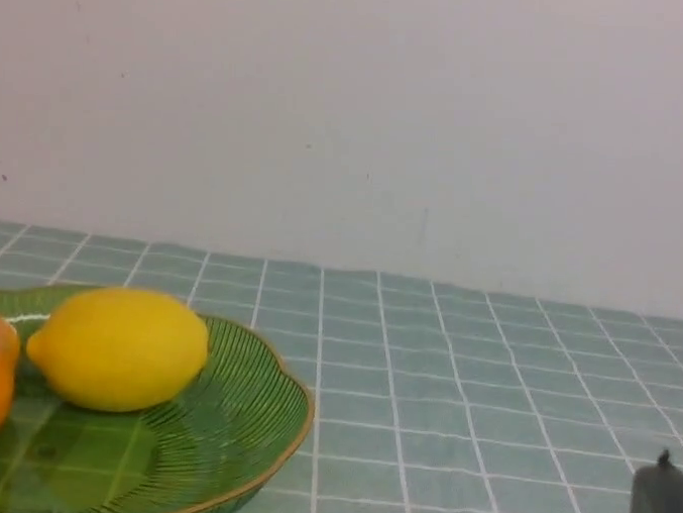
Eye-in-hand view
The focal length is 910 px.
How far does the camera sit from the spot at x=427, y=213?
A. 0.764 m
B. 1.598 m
A
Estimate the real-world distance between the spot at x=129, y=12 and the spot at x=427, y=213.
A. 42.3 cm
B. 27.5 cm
B
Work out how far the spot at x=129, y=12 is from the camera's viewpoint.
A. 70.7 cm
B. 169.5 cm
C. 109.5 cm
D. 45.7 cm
A
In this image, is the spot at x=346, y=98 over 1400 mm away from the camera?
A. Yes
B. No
B
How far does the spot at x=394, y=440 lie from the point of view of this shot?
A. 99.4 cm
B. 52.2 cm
B
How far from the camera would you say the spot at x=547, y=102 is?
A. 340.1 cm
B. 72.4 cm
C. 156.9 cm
B
